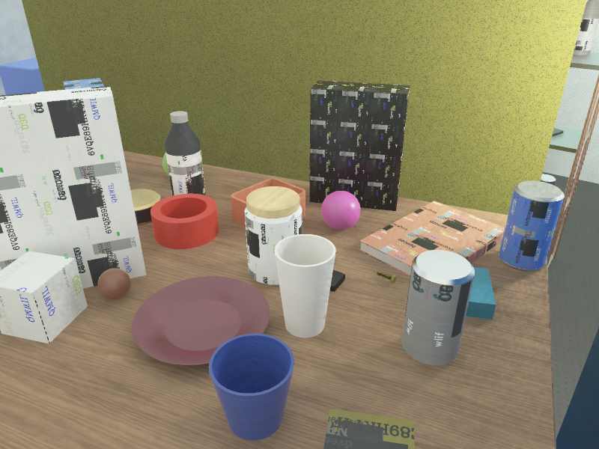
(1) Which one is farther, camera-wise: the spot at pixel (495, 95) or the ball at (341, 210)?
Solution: The spot at pixel (495, 95) is farther.
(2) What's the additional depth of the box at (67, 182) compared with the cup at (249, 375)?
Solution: That's about 0.106m.
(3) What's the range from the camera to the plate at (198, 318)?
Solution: About 0.636m from the camera.
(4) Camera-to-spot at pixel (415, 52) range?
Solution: I'd estimate 1.166m.
